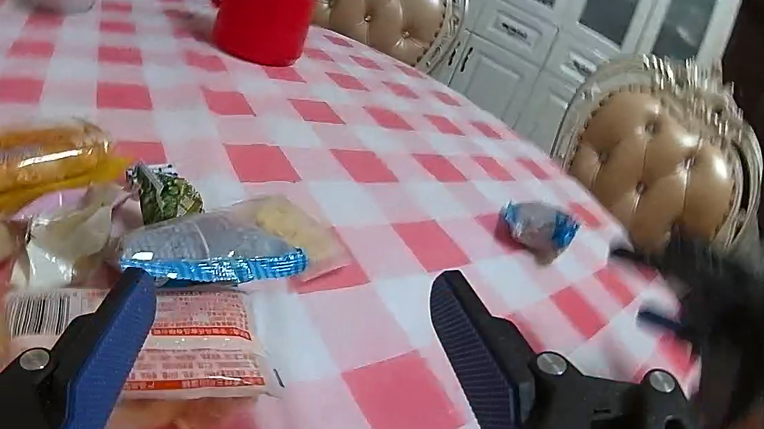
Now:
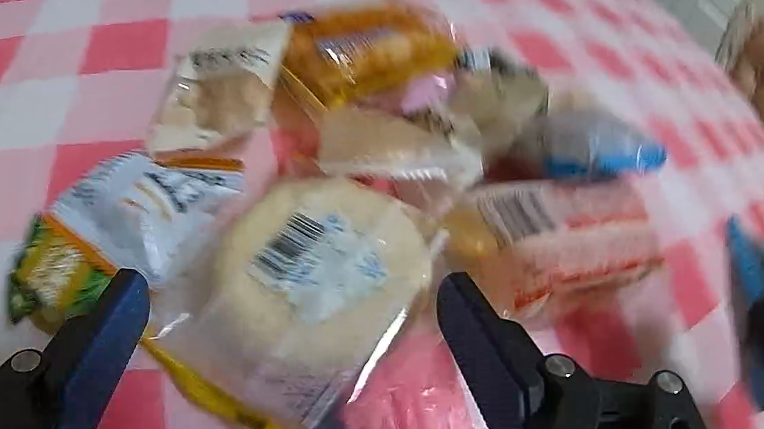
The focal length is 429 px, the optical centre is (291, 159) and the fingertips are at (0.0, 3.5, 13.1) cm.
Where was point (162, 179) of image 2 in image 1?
out of view
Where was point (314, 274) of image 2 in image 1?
out of view
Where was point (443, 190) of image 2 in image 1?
[4, 289]
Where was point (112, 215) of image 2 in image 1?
out of view
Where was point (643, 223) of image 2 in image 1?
[227, 337]
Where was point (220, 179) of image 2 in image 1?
out of view
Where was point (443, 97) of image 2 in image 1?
[61, 208]
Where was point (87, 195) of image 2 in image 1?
out of view
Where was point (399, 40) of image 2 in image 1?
[45, 157]
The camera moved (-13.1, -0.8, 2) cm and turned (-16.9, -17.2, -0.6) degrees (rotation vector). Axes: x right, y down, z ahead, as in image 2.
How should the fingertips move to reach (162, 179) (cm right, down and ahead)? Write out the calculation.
In image 1: out of view, so can't triangulate
Depth ≈ 14.8 cm
Right of the camera = (x - centre x) · depth / focal length = (162 - 291) · 14.8 / 429 = -4.5 cm
Down from the camera = (y - centre y) · depth / focal length = (179 - 159) · 14.8 / 429 = 0.7 cm
From the fingertips = (right, down, depth) - fingertips = (-4.5, 0.7, 14.8) - (0.0, 3.5, 13.1) = (-4.5, -2.8, 1.7) cm
Between the fingers? no
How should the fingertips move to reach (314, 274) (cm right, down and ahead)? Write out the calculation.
In image 1: out of view, so can't triangulate
Depth ≈ 12.2 cm
Right of the camera = (x - centre x) · depth / focal length = (314 - 291) · 12.2 / 429 = 0.7 cm
Down from the camera = (y - centre y) · depth / focal length = (274 - 159) · 12.2 / 429 = 3.3 cm
From the fingertips = (right, down, depth) - fingertips = (0.7, 3.3, 12.2) - (0.0, 3.5, 13.1) = (0.7, -0.2, -0.9) cm
Between the fingers? yes
